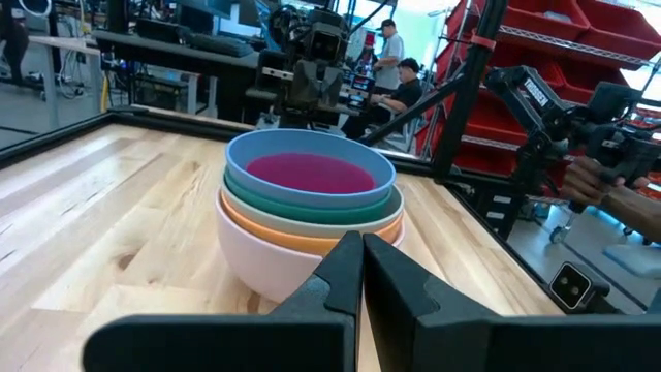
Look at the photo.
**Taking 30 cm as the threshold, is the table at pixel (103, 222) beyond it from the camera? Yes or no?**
Yes.

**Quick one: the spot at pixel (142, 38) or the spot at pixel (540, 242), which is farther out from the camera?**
The spot at pixel (540, 242).

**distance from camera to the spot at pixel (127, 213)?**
Around 40.9 cm.

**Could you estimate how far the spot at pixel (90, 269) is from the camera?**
Around 31.3 cm.

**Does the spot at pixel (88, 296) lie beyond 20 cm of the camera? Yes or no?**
Yes.

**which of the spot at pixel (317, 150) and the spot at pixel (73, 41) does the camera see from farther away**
The spot at pixel (73, 41).

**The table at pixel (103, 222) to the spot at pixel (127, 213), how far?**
Around 3.1 cm.

